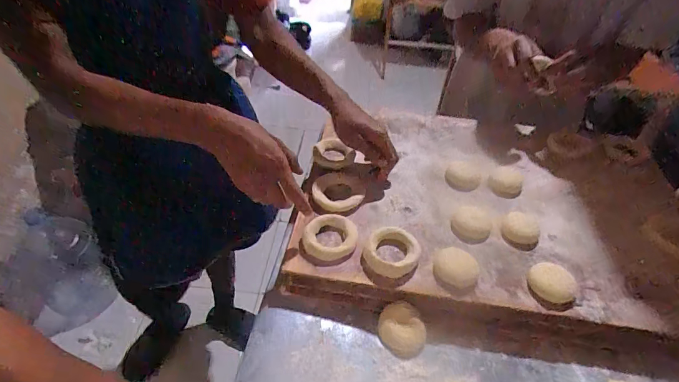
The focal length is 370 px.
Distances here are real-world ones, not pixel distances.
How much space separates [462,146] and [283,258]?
436mm

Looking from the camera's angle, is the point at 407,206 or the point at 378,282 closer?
the point at 378,282

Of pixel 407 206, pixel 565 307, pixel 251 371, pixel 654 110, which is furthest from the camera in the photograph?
pixel 654 110

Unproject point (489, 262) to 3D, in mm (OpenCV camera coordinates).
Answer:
(205, 97, 510)

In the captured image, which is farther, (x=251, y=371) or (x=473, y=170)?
(x=473, y=170)

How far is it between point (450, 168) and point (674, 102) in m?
1.57

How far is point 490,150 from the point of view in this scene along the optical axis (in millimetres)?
762

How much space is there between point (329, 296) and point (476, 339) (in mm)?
192

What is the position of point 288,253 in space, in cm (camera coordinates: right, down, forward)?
(-7.0, 8.5, 51.2)

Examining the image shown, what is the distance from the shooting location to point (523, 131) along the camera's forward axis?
0.76 metres

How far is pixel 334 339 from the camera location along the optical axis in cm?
46.5

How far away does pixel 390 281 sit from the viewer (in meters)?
0.48

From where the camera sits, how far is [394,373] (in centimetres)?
44.2

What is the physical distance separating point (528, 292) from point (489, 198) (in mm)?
170

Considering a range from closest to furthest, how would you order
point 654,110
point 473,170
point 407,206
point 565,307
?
1. point 565,307
2. point 407,206
3. point 473,170
4. point 654,110

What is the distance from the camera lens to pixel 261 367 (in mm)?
427

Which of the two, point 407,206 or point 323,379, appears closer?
point 323,379

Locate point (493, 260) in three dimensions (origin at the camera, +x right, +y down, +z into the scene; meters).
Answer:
(0.212, 0.095, 0.513)

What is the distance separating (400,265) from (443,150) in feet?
1.05

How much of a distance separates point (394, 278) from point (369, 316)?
58 millimetres

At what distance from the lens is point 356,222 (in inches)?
21.62

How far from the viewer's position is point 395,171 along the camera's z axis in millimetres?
624

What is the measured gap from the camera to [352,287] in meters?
0.48
